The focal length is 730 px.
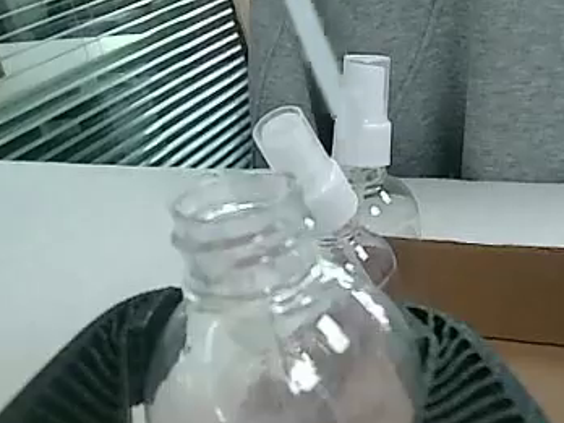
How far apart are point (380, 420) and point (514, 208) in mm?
379

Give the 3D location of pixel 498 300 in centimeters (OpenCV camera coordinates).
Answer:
(10.4, 4.3, 35.0)

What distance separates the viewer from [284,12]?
574 millimetres

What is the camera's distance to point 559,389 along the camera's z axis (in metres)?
0.31

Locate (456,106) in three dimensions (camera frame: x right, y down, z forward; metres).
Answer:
(0.129, -0.078, 0.537)

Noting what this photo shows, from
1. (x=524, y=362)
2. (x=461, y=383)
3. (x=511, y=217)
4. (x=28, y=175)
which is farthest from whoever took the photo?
(x=28, y=175)

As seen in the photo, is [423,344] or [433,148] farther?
[433,148]

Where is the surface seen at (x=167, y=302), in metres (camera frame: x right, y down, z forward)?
(-0.019, 0.015, 0.121)

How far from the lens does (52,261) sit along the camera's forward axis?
19.35 inches

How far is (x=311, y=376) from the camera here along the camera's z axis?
0.11 m

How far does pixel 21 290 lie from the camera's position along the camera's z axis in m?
0.46

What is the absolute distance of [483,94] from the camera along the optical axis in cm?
50.5

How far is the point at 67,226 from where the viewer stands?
540mm

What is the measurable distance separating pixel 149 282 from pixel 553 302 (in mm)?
232

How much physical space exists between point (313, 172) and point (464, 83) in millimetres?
316

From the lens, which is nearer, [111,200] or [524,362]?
[524,362]

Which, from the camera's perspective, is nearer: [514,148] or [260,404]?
[260,404]

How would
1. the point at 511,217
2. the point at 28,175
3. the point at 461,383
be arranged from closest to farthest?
the point at 461,383 < the point at 511,217 < the point at 28,175

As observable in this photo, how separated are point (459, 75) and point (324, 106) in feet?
0.42

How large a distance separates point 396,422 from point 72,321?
34.2 cm

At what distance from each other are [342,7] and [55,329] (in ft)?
1.01

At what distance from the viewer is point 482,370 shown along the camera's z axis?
0.10 meters

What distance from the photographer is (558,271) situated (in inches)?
13.02
